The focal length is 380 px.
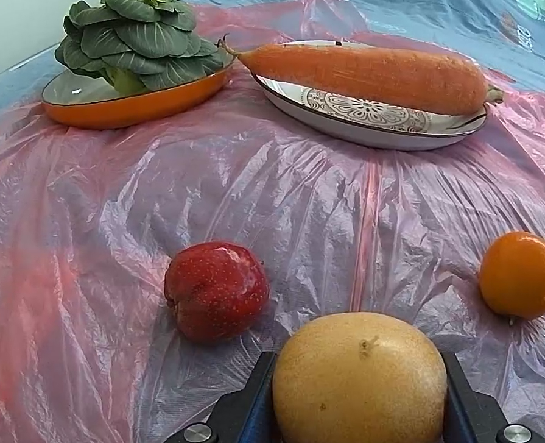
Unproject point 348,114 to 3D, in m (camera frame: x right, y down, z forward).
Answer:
(0.048, -0.071, 0.236)

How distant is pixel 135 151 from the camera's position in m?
0.200

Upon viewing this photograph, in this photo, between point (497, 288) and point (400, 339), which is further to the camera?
point (497, 288)

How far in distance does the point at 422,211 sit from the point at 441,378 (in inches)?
4.14

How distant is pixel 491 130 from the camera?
0.805 feet

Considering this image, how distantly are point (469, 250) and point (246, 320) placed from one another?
0.108 meters

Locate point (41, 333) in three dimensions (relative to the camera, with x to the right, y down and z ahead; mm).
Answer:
(-82, 34, 108)

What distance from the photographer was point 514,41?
723mm

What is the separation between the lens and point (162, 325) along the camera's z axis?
0.401 ft

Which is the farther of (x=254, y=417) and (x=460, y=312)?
(x=460, y=312)

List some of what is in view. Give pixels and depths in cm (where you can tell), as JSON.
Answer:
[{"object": "red apple", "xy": [216, 290], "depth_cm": 11.4}, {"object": "pink plastic sheet", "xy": [109, 233], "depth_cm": 14.9}, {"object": "patterned oval plate", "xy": [371, 117]}, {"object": "yellow pear", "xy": [359, 397], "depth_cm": 7.9}, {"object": "big carrot", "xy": [365, 68], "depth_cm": 24.1}, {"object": "orange dish", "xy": [134, 102], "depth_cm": 23.2}]

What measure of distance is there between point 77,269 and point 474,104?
0.280 m

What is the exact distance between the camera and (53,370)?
3.93 inches

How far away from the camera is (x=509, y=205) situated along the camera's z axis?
182 mm

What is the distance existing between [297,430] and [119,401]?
2.21 inches

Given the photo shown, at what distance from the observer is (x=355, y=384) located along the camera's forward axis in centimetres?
8.0

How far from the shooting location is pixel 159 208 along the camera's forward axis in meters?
0.164

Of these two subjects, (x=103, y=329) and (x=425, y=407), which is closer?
(x=425, y=407)
